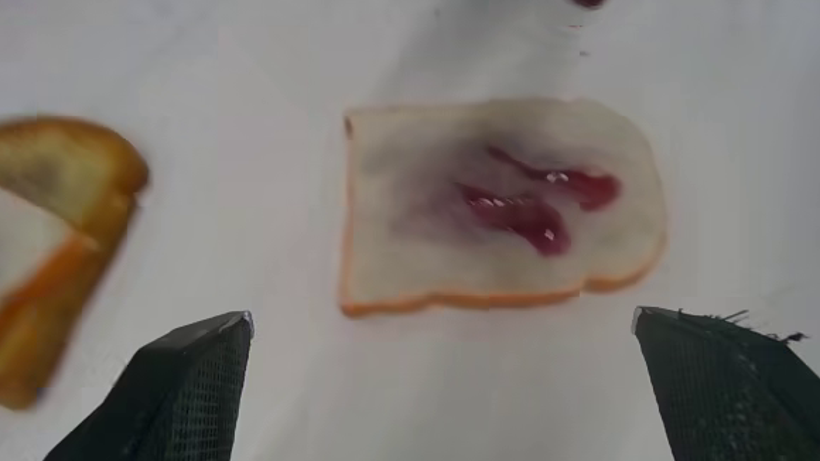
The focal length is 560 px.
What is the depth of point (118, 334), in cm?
22.9
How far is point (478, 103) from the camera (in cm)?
25.2
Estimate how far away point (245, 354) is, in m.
0.104
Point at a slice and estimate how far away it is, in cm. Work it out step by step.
Position in the image: (424, 245)
Edge pixels: (350, 213), (662, 194)
Size in the image = sqrt((662 - 350)**2 + (213 - 194)**2) = 313 px
Physical size ~ 12.6 cm
Distance from the camera = focal length * physical size / size in the image = 560 * 12.6 / 313 = 22.5 cm
